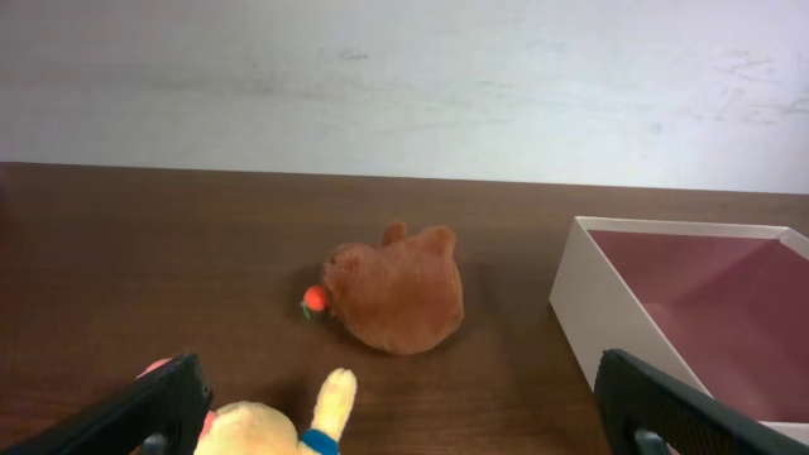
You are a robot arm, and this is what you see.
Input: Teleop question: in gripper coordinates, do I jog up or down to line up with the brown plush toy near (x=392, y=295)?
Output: Down
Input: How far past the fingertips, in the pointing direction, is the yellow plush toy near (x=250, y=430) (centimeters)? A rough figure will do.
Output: 6 centimeters
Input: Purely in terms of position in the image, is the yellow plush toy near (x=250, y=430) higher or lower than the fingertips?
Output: Lower
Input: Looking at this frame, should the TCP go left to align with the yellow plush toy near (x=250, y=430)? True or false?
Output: True
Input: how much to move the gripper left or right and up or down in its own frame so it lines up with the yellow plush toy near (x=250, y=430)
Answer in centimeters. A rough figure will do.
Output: 7 centimeters to the left / 10 centimeters down
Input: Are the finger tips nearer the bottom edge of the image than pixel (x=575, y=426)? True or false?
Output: False
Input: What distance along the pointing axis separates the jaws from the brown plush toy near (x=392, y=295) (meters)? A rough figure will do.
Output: 0.17 meters
